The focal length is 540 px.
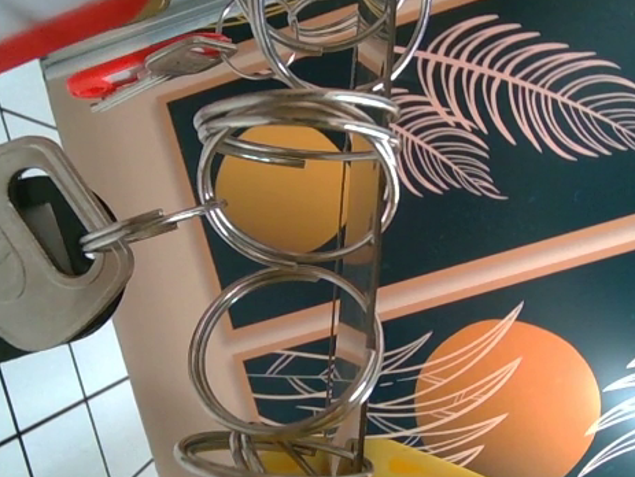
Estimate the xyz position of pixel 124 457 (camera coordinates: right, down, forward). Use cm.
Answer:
(-20.5, 23.3, 57.1)

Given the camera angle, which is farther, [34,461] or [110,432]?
[110,432]

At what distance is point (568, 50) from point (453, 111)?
0.156m

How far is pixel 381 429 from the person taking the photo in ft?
2.222

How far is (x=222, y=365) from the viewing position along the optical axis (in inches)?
27.67

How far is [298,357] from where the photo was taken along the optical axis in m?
0.694

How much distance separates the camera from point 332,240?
0.694 meters

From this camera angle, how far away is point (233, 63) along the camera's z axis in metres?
0.712

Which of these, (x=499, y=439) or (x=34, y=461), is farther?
(x=499, y=439)

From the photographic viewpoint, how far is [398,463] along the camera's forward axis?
7.9cm

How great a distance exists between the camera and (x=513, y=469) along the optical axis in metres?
0.652

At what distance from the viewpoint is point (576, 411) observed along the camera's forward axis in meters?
0.644

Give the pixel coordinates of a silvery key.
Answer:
(6, 266)

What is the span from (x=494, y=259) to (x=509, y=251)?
0.021 meters

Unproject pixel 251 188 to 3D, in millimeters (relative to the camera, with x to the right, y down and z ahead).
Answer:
(-84, -64, 707)

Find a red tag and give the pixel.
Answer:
(14, 6)

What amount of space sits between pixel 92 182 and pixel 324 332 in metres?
0.358

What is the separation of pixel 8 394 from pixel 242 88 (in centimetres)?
44.5

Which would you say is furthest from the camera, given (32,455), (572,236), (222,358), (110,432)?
(222,358)

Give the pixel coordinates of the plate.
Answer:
[368,210]
